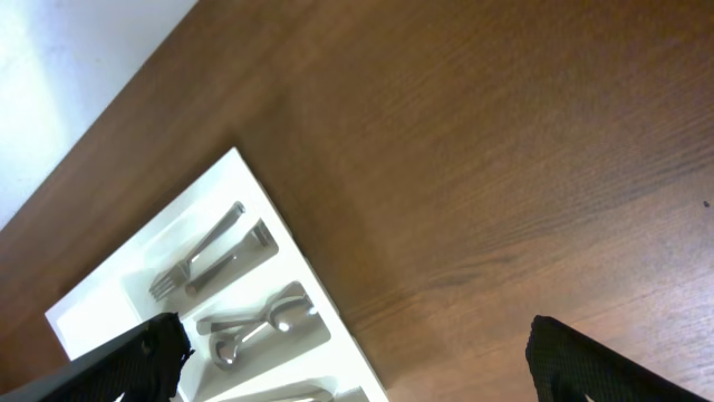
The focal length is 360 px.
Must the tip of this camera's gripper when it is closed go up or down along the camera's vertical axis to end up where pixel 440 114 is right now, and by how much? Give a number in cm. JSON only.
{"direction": "up", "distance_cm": 11.5}

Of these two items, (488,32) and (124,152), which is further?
(124,152)

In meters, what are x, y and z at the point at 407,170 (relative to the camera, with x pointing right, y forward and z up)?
(0.054, 0.360, 0.029)

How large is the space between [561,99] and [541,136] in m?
0.03

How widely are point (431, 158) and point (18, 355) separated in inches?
32.21

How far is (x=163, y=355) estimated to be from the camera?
0.277ft

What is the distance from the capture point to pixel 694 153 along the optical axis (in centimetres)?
27.9

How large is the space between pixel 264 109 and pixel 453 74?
0.21m

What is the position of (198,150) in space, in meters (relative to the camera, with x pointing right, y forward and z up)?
(-0.193, 0.447, 0.061)

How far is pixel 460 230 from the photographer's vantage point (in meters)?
0.35

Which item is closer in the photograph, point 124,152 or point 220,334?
point 220,334

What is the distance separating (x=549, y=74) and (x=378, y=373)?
1.129ft

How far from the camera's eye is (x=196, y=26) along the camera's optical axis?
423 millimetres

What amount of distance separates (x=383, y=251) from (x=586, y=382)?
1.016 ft

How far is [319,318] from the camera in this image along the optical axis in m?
0.40

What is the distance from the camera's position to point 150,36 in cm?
42.5

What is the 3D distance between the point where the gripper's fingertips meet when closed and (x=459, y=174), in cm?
27.4

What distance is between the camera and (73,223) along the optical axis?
0.55 m

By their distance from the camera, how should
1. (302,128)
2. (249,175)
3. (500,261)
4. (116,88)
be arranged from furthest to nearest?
1. (116,88)
2. (302,128)
3. (249,175)
4. (500,261)

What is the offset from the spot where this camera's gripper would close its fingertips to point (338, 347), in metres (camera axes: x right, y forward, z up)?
(-0.015, 0.262, -0.111)

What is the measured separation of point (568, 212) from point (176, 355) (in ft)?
1.06

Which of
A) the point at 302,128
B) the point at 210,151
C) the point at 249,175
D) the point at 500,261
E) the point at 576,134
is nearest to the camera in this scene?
the point at 576,134

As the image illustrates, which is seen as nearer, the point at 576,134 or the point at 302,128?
the point at 576,134

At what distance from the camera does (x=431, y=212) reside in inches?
14.06

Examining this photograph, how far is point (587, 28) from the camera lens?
0.29 m

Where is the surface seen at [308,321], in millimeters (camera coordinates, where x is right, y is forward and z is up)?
(-52, 412, -138)

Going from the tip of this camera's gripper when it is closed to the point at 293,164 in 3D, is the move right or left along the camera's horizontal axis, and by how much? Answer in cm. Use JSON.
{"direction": "left", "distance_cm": 6.6}
